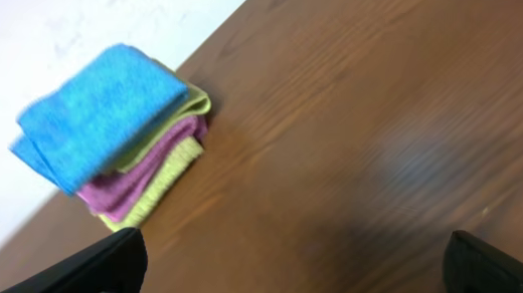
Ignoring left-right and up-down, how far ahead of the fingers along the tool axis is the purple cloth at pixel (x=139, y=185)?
23.2 cm.
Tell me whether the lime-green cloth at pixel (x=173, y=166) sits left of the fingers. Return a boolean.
True
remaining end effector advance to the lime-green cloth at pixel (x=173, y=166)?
25.3 cm.
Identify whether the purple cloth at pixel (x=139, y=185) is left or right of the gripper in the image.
Left.
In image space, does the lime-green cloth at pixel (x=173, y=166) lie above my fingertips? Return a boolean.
True.
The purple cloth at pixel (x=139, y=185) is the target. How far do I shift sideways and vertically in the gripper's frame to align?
Left 17.1 cm, then down 14.6 cm.
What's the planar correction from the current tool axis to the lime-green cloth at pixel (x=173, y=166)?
Left 13.7 cm, then down 13.4 cm.
